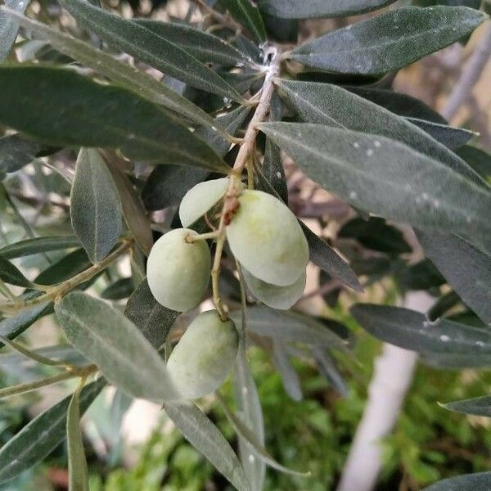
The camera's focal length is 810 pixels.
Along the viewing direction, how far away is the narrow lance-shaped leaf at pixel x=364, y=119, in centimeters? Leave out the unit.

19.6

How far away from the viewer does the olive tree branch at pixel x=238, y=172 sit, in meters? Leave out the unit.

0.185

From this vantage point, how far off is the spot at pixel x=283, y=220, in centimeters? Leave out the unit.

16.9

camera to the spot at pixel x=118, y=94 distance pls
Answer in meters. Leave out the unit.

0.161

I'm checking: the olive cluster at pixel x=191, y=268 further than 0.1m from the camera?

Yes

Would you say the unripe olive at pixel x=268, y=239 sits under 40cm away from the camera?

Yes

